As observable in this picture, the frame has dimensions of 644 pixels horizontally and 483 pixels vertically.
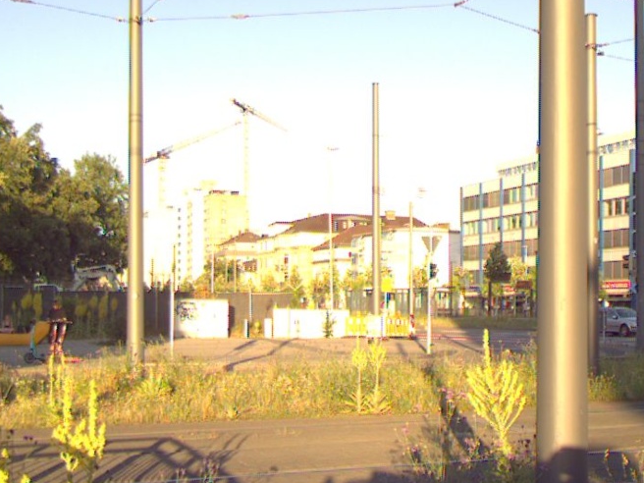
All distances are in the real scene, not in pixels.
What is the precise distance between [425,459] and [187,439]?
2.73 m

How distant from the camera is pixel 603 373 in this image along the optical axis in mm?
17094

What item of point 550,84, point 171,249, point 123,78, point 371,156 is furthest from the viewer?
point 371,156

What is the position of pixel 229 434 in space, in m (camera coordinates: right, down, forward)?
(-0.98, 1.98, 10.19)

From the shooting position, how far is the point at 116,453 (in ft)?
29.5

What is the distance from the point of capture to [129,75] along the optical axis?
632 inches

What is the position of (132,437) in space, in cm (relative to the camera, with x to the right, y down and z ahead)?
(-201, 199, 1014)

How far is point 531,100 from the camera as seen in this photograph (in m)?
5.16

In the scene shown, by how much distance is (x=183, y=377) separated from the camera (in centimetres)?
1523

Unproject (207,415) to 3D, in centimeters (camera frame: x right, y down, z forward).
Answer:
(-140, 206, 1173)

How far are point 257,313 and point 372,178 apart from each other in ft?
42.5

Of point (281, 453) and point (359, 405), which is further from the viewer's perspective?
point (359, 405)

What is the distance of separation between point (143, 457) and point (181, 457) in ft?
1.13

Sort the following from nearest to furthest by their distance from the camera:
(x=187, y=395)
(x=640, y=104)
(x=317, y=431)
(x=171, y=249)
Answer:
(x=317, y=431), (x=187, y=395), (x=171, y=249), (x=640, y=104)

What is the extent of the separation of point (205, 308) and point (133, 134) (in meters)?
32.3

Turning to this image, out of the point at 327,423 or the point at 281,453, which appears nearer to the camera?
the point at 281,453

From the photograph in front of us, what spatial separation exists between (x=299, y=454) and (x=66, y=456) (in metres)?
2.14

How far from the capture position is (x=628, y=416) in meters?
12.0

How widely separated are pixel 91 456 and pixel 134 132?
8.07 metres

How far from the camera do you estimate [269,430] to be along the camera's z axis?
10.6 m

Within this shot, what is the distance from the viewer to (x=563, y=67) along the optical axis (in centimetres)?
517

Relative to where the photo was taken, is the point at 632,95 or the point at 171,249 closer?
the point at 171,249

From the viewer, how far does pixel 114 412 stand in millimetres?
11860
